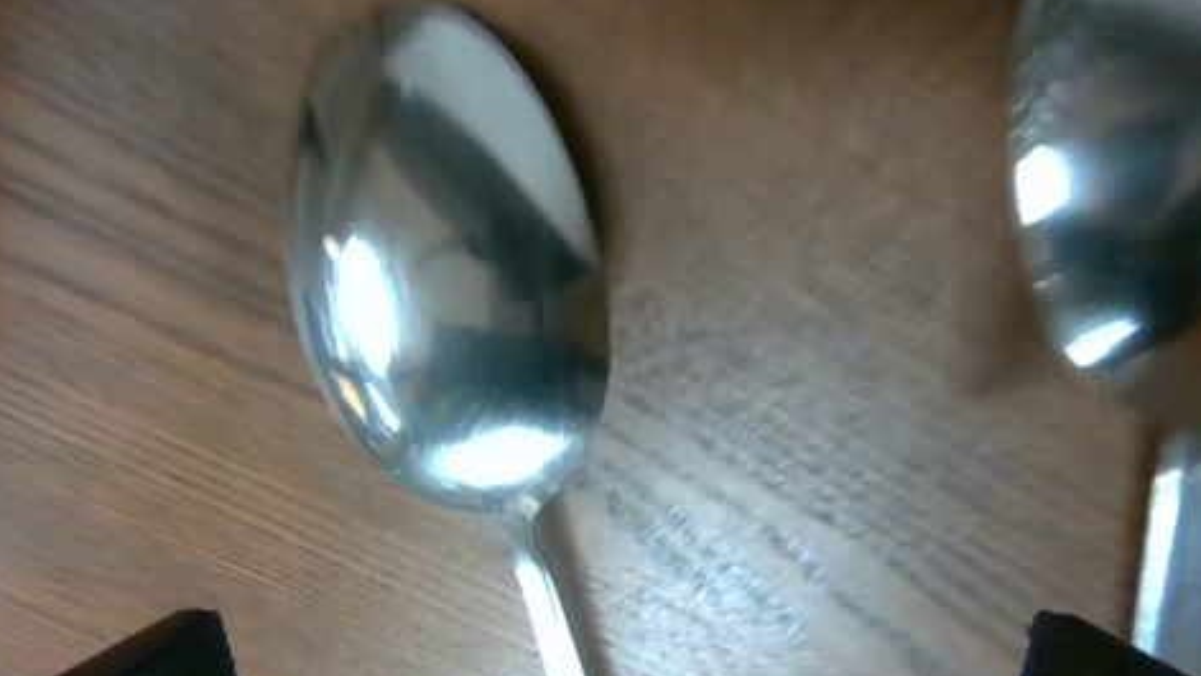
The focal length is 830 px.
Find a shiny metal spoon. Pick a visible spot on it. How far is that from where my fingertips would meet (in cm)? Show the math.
Where the fingertips would meet: pixel (615, 653), depth ≈ 9.5 cm
Shiny metal spoon: pixel (447, 266), depth ≈ 10.3 cm
Ahead = object depth - fingertip depth = 10.3 - 9.5 = 0.8 cm
Right of the fingertips ≈ -2.1 cm
Down from the fingertips ≈ -4.5 cm
Distance = √(ahead² + right² + down²) = √(0.8² + (-2.1)² + (-4.5)²) = 5.0 cm
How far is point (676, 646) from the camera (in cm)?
14.1
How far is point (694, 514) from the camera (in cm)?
12.8
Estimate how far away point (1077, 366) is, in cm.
10.9
